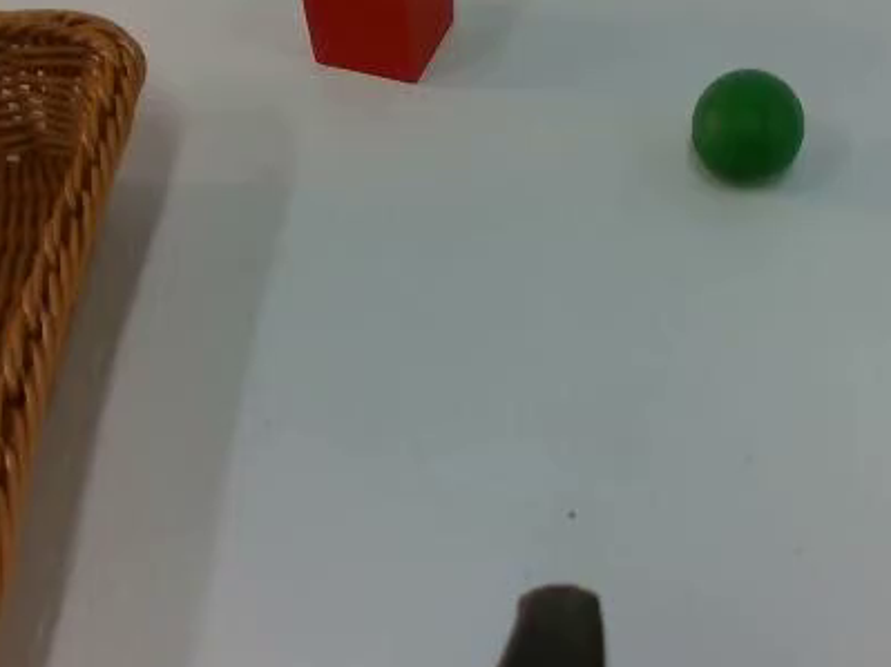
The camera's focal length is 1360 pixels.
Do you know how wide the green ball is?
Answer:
~43 mm
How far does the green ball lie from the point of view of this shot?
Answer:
~515 mm
